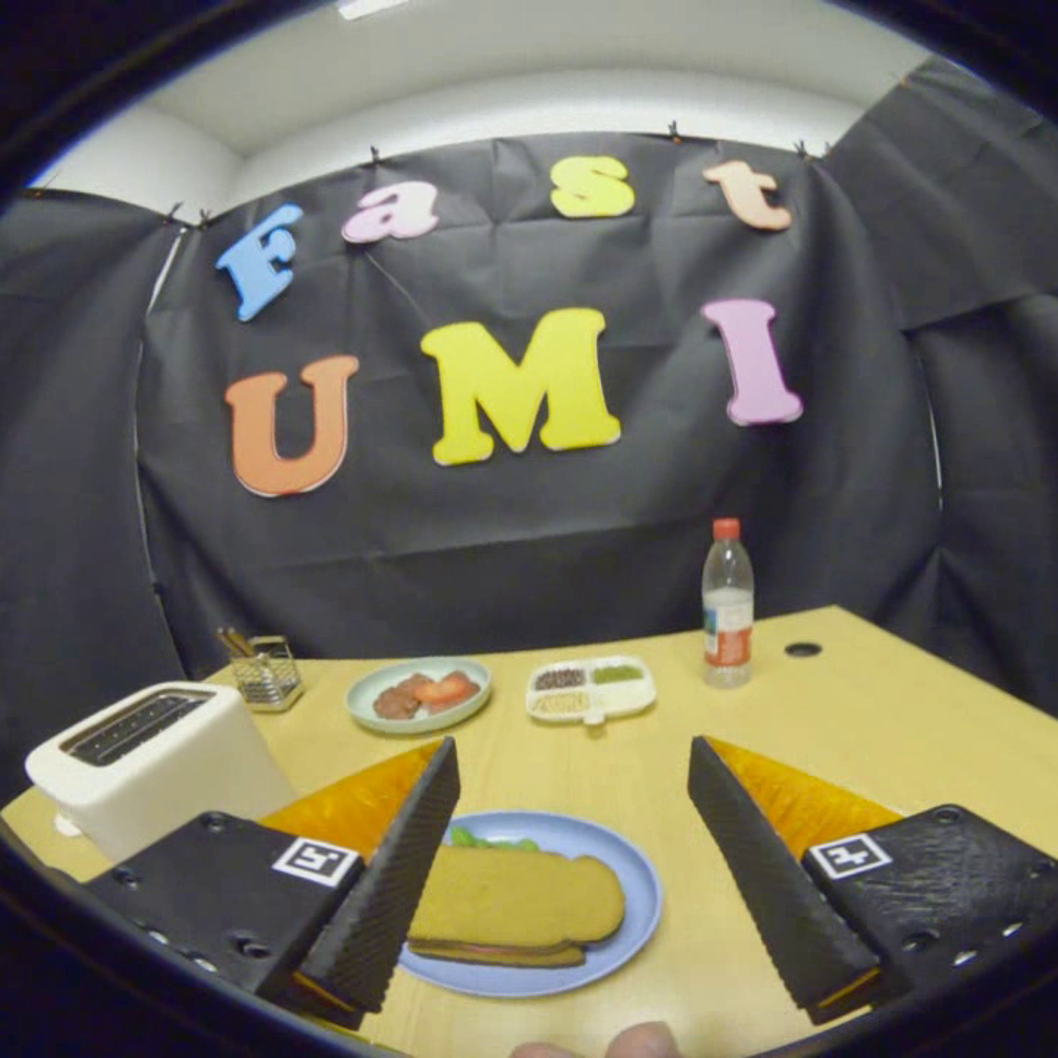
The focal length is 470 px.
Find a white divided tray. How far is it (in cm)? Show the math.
Location: (591, 686)
Edge pixels: (525, 699), (654, 685)
Span in pixels = √((654 − 525)² + (699 − 685)²) = 130 px
True span ≈ 16.5 cm
Distance from the camera = focal length × true span / span in pixels = 470 × 16.5 / 130 = 59.7 cm
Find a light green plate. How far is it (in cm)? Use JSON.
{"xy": [419, 694], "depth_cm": 57.5}
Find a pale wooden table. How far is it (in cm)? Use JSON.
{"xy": [895, 735], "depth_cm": 35.7}
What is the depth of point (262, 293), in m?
0.742
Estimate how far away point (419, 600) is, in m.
0.863
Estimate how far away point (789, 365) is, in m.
0.847
